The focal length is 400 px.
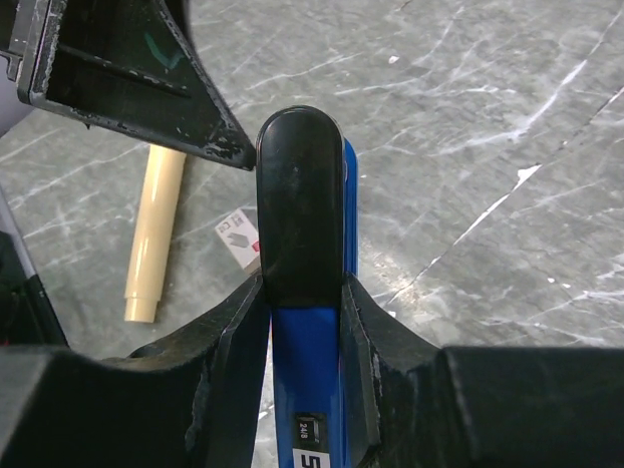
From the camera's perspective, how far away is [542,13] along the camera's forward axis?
372 mm

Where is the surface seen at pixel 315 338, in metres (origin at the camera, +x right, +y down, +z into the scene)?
(0.001, 0.035, 0.133)

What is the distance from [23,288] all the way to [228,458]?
17.60 inches

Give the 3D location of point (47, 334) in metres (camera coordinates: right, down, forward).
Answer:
(-0.263, 0.100, 0.394)

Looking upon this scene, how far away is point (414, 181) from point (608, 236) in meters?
0.152

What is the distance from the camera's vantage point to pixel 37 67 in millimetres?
147

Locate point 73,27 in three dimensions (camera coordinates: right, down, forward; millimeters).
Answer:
(-92, -80, 151)

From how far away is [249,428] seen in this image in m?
0.096

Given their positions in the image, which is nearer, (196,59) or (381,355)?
(381,355)

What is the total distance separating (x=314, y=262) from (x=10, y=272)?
1.474 feet

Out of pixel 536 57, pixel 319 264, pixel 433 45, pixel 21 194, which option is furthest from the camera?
pixel 21 194

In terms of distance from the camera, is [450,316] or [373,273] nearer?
[450,316]

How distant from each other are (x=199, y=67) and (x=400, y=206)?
0.221 metres

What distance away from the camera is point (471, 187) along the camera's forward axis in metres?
0.333

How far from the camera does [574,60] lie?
0.347 meters

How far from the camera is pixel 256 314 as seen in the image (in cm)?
10.9

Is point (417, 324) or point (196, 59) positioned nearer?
point (196, 59)

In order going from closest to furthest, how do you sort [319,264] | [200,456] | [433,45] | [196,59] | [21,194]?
1. [200,456]
2. [319,264]
3. [196,59]
4. [433,45]
5. [21,194]

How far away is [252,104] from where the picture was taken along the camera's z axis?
0.430 metres

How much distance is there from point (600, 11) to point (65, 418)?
486 mm

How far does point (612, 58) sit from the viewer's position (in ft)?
1.107

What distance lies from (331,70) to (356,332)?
0.382 meters

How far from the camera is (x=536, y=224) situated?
308mm
